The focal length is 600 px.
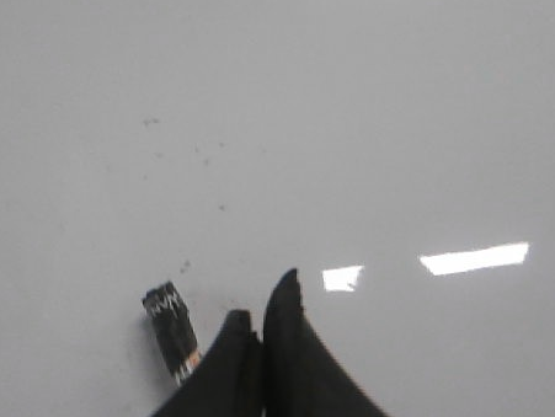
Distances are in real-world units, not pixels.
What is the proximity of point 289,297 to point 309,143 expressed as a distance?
257mm

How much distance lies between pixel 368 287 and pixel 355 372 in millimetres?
48

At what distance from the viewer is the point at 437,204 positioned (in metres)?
0.353

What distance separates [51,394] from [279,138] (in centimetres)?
19.7

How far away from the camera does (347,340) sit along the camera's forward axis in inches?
13.36

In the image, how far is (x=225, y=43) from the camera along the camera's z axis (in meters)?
0.378

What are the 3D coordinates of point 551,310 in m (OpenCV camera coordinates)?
(0.151, 0.056, 0.337)

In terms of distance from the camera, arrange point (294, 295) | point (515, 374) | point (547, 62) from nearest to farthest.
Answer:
1. point (294, 295)
2. point (515, 374)
3. point (547, 62)

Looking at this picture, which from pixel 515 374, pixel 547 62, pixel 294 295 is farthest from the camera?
pixel 547 62

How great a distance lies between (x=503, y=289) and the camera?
13.40 inches

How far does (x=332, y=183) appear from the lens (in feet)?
1.174

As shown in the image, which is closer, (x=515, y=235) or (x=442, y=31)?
(x=515, y=235)

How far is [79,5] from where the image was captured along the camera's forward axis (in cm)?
38.6

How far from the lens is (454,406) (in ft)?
1.077

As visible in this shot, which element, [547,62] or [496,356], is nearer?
[496,356]

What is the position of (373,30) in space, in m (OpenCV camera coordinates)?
(0.060, -0.111, 0.379)

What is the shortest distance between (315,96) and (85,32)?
0.151 meters

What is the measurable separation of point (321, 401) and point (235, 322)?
0.036 metres

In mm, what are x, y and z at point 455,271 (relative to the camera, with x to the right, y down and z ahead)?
(101, 36, 344)

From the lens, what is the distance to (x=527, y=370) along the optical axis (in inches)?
12.99

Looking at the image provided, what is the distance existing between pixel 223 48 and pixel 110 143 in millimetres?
92

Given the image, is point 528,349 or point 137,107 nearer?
point 528,349

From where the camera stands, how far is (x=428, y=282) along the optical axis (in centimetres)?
34.4
